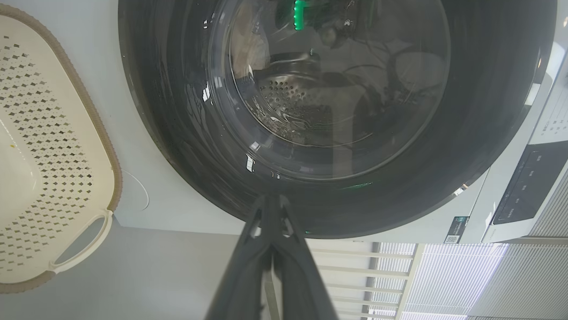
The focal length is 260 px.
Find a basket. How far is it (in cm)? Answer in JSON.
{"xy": [29, 177], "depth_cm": 40.3}
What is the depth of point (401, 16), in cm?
28.0
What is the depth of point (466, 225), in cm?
40.5
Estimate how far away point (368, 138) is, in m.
0.352
